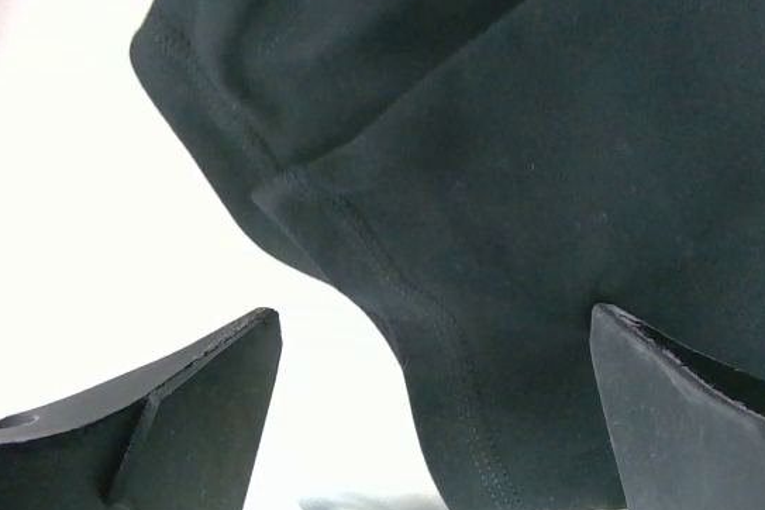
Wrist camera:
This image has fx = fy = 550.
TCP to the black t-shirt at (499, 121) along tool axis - 3.2 centimetres.
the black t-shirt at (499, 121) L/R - Right.
